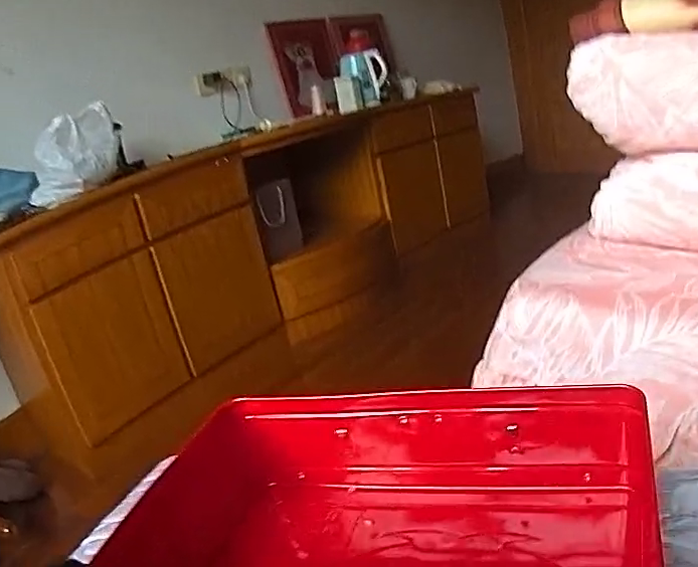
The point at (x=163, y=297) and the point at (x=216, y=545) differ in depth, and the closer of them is the point at (x=216, y=545).
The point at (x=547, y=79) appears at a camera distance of 3.80 metres.
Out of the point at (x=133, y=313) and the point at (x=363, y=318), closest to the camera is the point at (x=133, y=313).
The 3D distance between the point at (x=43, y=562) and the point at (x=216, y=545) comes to 1.22 metres.
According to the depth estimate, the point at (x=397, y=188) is 2.45 metres from the camera.
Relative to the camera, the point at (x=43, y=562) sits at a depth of 1.24 metres.
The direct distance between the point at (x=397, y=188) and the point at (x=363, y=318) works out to 0.61 metres.
